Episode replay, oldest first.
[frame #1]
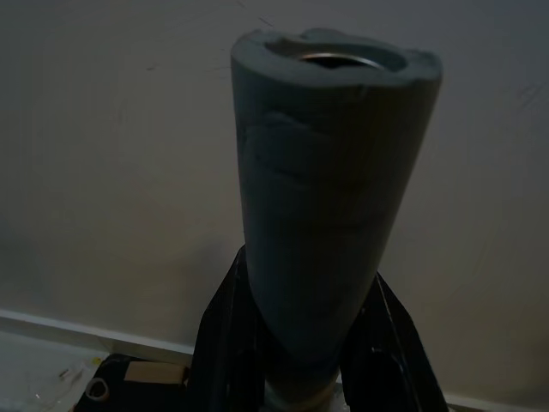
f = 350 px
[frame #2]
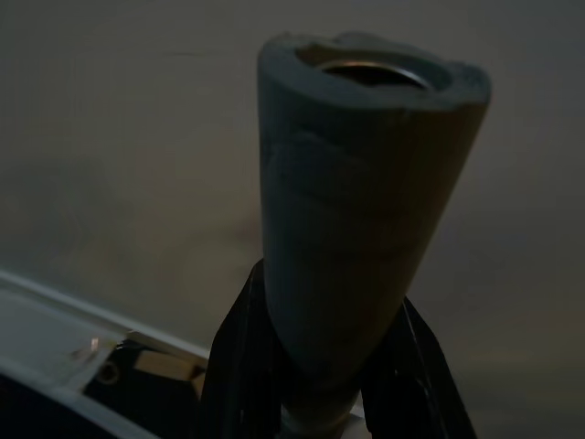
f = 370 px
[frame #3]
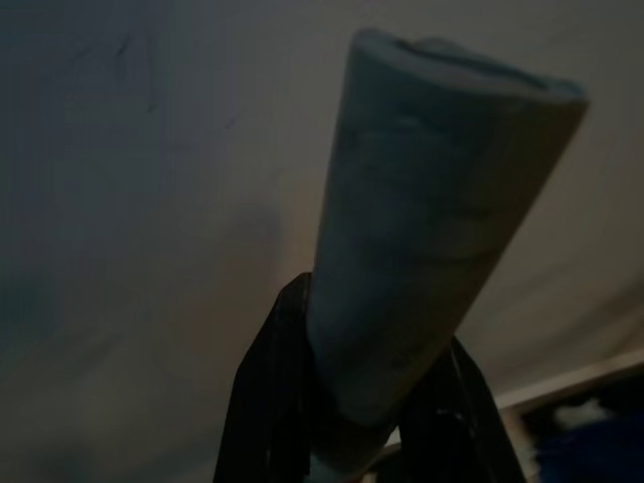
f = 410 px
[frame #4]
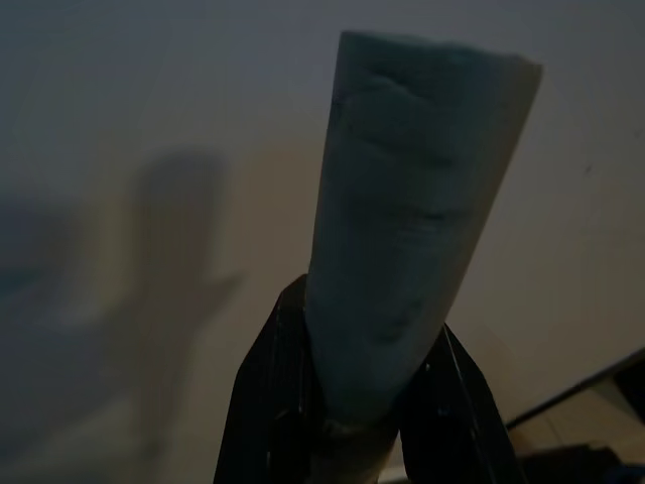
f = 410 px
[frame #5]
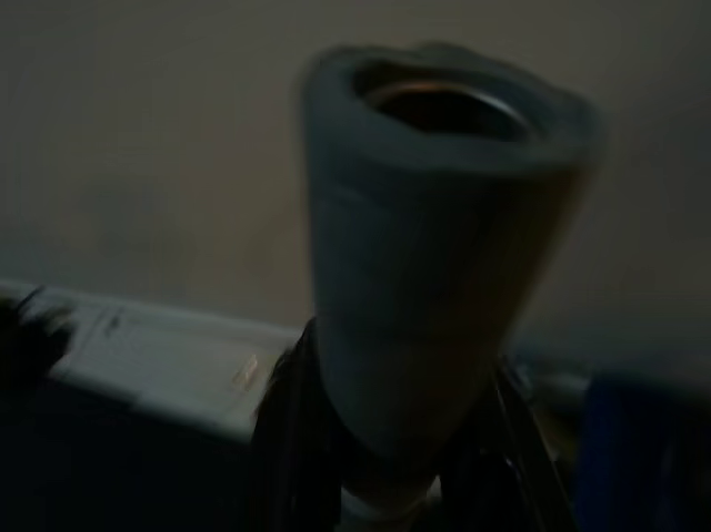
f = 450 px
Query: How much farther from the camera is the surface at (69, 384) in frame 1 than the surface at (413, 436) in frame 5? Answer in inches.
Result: 28.0 inches
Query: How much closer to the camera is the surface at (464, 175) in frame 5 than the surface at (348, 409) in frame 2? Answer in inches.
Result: 1.3 inches
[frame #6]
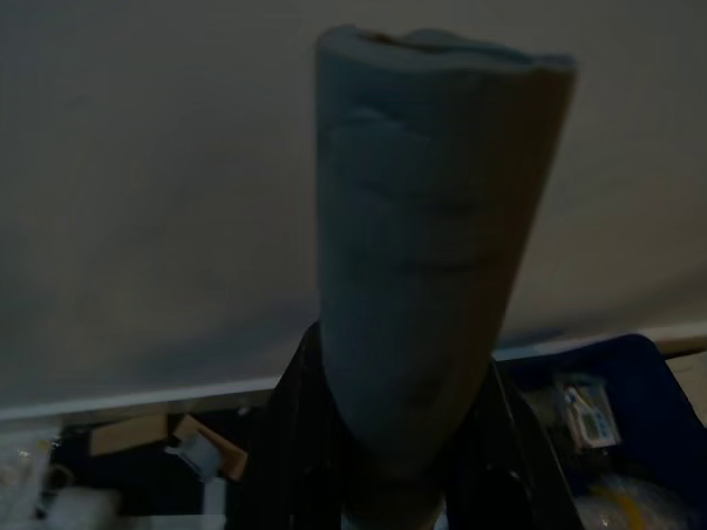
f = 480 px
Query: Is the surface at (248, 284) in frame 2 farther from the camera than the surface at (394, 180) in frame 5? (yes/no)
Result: Yes
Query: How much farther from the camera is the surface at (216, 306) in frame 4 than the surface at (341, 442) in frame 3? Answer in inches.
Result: 6.8 inches
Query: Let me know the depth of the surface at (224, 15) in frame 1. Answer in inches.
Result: Approximately 11.3 inches
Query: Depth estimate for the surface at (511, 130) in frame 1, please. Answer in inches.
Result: Approximately 11.8 inches
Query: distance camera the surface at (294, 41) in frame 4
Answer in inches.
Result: Approximately 5.7 inches
